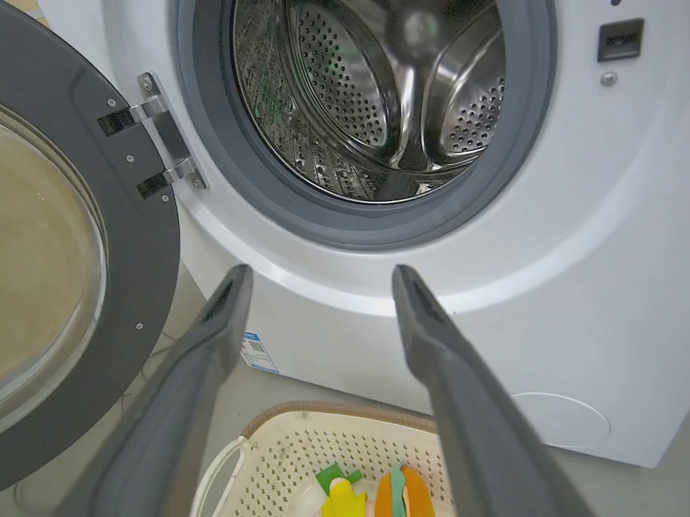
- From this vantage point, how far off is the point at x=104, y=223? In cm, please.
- 34.7 centimeters.
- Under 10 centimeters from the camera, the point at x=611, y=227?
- No.
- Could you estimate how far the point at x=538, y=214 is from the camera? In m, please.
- 0.298 meters.
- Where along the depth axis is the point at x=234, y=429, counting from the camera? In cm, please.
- 61.0 centimeters.
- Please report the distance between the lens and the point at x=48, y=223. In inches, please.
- 12.2 inches.
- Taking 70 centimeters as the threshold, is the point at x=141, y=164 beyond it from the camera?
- No.
